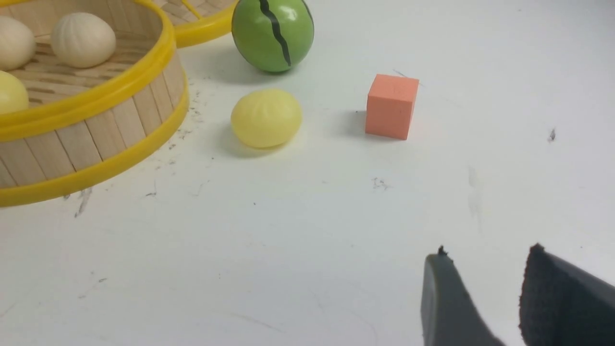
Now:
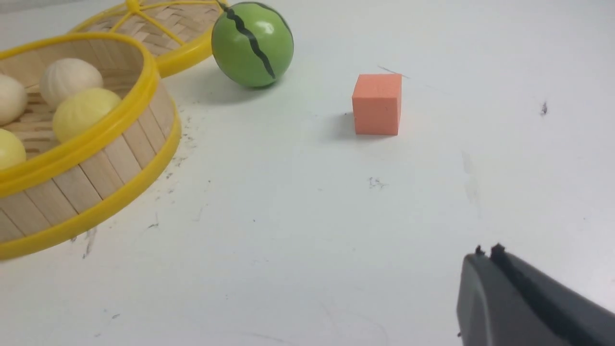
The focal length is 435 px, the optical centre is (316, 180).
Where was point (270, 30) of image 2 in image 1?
[293, 17]
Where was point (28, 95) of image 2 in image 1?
[36, 44]
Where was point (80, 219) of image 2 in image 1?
[77, 177]
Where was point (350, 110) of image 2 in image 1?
[362, 108]
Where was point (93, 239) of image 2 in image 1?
[88, 199]
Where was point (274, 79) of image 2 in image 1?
[289, 66]
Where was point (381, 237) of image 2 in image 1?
[380, 237]
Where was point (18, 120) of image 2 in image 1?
[23, 68]
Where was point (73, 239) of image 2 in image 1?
[66, 196]
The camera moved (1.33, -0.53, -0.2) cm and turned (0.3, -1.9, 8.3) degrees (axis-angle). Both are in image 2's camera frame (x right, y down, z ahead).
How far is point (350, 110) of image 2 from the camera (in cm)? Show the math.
In image 1: (362, 108)
Lens distortion: small
With the camera's turn undone = (362, 108) rotated by (-0.3, 1.9, -8.3) degrees = (366, 103)
Parallax in x = 366 - 350 = 16 px
Pixels from centre = 366 - 316 = 50 px
Depth = (focal length · move right - pixels from centre · move ahead) / parallax = (435 · 1.33 - 50 · (-0.2)) / 16 = (578.55 - (-10)) / 16 = 588.55 / 16 = 36.8 cm
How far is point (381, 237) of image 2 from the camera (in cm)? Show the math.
In image 1: (380, 237)
Lens distortion: small
With the camera's turn undone = (380, 237) rotated by (-0.3, 1.9, -8.3) degrees = (403, 229)
Parallax in x = 403 - 381 = 22 px
Pixels from centre = 403 - 316 = 87 px
Depth = (focal length · move right - pixels from centre · move ahead) / parallax = (435 · 1.33 - 87 · (-0.2)) / 22 = (578.55 - (-17.4)) / 22 = 595.95 / 22 = 27.1 cm
